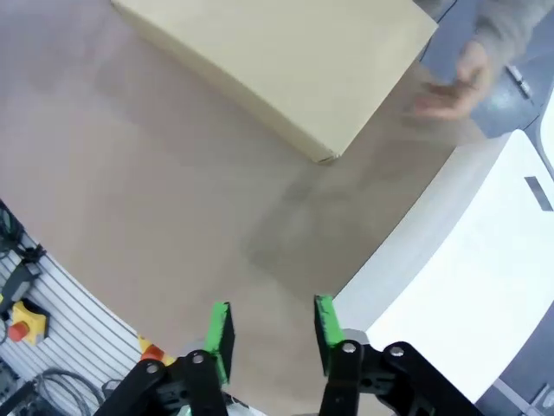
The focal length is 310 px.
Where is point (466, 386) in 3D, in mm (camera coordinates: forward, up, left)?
(379, -269, -296)

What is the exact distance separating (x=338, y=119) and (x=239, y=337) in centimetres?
33.0

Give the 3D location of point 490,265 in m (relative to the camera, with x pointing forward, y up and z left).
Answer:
(0.372, -0.072, -0.302)

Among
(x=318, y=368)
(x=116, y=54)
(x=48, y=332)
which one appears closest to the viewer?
(x=116, y=54)

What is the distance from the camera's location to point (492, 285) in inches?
14.81

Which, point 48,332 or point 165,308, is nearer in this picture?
point 165,308

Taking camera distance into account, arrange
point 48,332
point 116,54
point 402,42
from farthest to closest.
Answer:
point 48,332 → point 116,54 → point 402,42

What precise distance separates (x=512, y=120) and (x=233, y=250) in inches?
65.23

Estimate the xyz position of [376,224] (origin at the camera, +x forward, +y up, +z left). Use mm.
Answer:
(429, -13, -140)

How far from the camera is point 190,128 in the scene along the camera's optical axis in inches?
15.76

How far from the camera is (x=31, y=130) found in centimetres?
38.2

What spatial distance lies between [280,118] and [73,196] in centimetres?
32.9

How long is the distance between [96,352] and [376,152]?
67.3 centimetres

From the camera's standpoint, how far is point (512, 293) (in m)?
0.374

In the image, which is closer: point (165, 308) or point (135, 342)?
point (165, 308)

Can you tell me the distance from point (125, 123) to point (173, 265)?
21.2 cm

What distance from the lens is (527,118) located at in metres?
1.286

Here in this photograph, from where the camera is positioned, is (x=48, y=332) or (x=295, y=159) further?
(x=48, y=332)

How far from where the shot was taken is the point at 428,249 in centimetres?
31.0

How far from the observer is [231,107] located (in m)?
0.400

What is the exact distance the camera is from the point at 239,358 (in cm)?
44.1

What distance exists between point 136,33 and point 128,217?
0.274 meters

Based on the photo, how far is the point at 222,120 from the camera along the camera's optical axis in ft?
1.317
